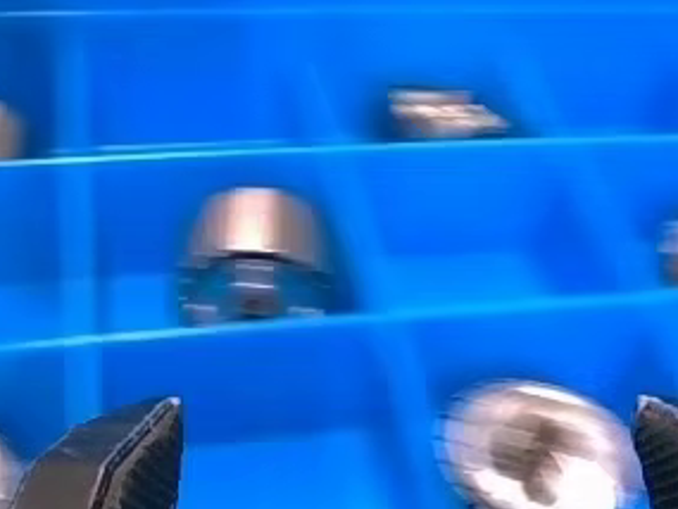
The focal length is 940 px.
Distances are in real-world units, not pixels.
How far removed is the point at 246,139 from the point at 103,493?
0.158 meters

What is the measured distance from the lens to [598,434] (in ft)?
0.536

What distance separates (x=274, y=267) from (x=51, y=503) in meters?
0.104

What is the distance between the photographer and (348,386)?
17.0 centimetres

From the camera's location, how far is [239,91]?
22.0 centimetres

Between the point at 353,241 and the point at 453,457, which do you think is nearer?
the point at 453,457

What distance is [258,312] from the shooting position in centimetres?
17.6

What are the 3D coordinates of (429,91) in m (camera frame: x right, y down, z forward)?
(0.021, -0.038, 0.225)

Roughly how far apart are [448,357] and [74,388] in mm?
66

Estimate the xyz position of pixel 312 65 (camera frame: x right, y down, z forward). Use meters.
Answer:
(-0.006, -0.043, 0.219)

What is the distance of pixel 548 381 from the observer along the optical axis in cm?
17.9

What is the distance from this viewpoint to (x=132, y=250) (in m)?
0.192

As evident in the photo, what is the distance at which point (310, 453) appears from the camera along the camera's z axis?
174 millimetres

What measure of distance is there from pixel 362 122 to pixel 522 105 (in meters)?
0.037

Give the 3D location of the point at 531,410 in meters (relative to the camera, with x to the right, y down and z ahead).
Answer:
(0.034, 0.028, 0.168)

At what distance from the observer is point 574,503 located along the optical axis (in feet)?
0.503

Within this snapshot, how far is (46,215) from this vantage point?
0.183 m

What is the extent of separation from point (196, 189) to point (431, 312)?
0.179 ft
